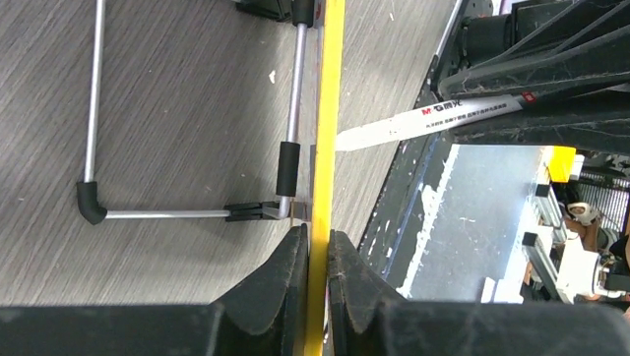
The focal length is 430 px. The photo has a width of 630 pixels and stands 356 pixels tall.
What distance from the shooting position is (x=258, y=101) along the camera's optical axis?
13.20 inches

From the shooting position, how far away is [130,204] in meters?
0.268

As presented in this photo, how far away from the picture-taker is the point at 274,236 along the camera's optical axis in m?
0.360

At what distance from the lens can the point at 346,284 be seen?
0.092 m

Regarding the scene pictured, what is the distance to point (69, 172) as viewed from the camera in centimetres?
24.1

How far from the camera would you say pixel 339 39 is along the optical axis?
126 mm

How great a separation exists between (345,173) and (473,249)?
36.1cm

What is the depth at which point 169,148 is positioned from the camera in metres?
0.285

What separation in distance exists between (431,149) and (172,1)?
36.8 cm

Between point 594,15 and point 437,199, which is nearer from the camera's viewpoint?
point 594,15

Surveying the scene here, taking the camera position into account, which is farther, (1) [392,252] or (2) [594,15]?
(1) [392,252]

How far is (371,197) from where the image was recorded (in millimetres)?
461

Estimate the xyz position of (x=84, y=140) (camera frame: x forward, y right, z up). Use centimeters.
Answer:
(24.6, -13.3, 2.2)

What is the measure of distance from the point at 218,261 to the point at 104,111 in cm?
13.3

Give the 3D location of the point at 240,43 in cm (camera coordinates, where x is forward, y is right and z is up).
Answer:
(31.8, -5.5, 10.0)

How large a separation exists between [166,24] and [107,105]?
0.217ft

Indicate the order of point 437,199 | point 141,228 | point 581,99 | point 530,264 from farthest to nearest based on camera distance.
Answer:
point 530,264, point 437,199, point 141,228, point 581,99

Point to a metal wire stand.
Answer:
(190, 93)
